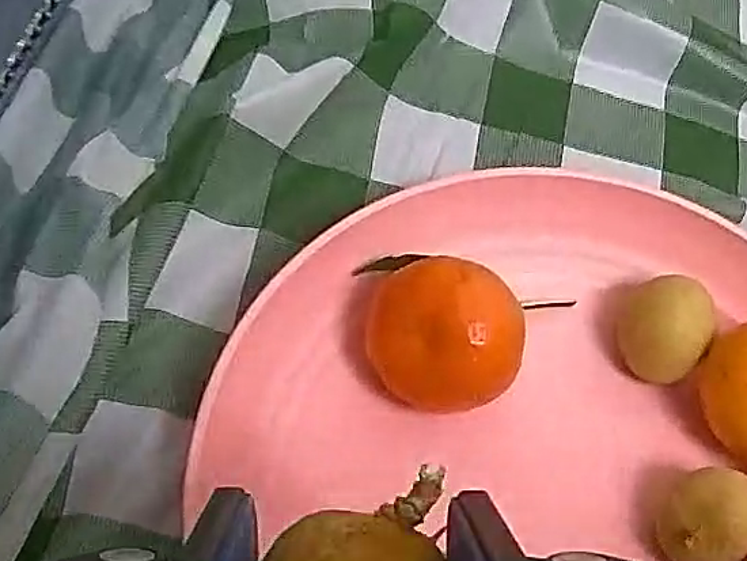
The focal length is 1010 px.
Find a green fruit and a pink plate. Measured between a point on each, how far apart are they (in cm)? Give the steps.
Green fruit: at (666, 321), depth ≈ 26.3 cm
Pink plate: at (575, 450), depth ≈ 25.9 cm
Difference in the image plane ≈ 4.2 cm
Depth difference = 26.3 - 25.9 = 0.4 cm
Straight-line distance = √(difference in the image plane² + depth difference²) = √(4.2² + 0.4²) = 4.2 cm
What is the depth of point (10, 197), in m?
0.249
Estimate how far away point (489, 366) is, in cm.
24.3
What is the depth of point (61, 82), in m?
0.276
